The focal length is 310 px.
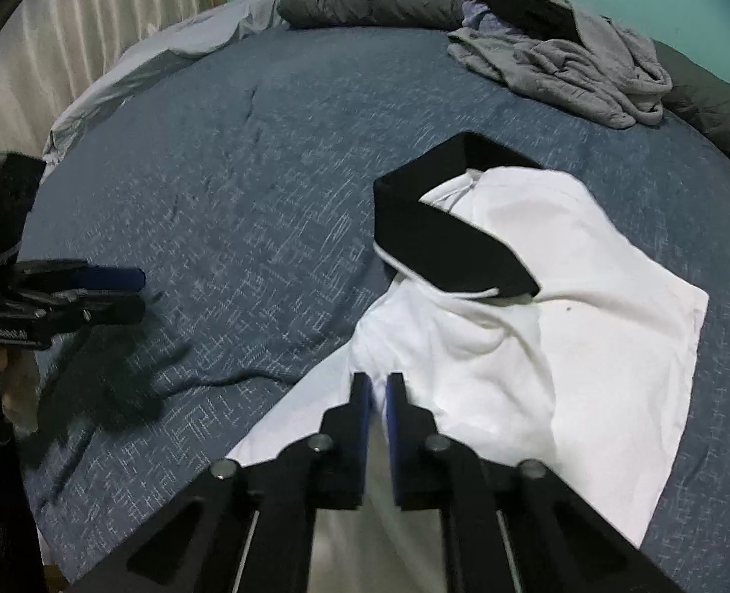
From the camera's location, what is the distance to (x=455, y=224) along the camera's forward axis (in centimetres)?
14.4

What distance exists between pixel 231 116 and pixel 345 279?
0.318 metres

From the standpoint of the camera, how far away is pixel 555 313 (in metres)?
0.131

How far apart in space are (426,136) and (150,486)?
13.74 inches

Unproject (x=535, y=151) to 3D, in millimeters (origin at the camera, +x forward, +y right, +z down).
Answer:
(252, 168, -147)

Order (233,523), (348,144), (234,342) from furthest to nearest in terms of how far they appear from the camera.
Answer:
1. (348,144)
2. (234,342)
3. (233,523)

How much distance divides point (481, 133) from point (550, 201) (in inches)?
6.52

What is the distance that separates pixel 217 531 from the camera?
47 millimetres

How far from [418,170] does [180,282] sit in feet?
0.598

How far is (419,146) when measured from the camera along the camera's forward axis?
254mm

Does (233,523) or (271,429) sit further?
(271,429)

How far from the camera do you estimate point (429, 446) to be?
78 millimetres

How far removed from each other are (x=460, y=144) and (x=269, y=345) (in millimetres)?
184

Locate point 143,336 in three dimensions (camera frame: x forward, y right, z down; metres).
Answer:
(0.174, -0.154, 0.027)

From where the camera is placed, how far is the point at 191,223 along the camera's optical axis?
0.759 ft

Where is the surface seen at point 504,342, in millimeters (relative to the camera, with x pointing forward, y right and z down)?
(128, 62, 20)

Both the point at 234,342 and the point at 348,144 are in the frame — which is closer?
the point at 234,342

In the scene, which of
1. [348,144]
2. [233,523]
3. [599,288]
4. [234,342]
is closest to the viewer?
[233,523]

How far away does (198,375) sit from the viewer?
15.9cm

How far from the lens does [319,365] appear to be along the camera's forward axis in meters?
0.152

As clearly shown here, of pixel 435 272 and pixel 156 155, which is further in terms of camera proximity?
pixel 156 155

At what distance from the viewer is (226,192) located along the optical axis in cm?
24.6

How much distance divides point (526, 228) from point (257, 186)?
8.31 inches
